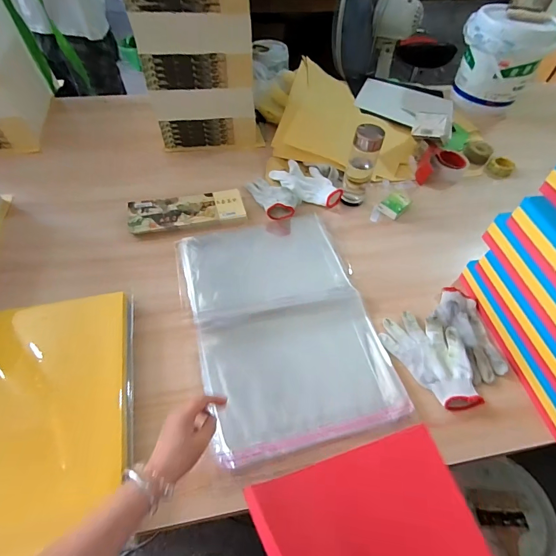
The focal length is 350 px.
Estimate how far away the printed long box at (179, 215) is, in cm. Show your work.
Endpoints: (127, 220), (244, 206)
Physical size ≈ 27.8 cm
Size in pixels = √((244 − 127)² + (220 − 206)²) = 118 px
Depth = focal length × physical size / size in pixels = 350 × 27.8 / 118 = 82.5 cm
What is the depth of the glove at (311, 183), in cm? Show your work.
Endpoints: (277, 170), (331, 208)
Physical size ≈ 16.9 cm
Size in pixels = √((331 − 277)² + (208 − 170)²) = 66 px
Depth = focal length × physical size / size in pixels = 350 × 16.9 / 66 = 89.6 cm
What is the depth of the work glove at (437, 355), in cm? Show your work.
Endpoints: (386, 318), (472, 407)
Physical size ≈ 22.5 cm
Size in pixels = √((472 − 386)² + (407 − 318)²) = 124 px
Depth = focal length × physical size / size in pixels = 350 × 22.5 / 124 = 63.5 cm
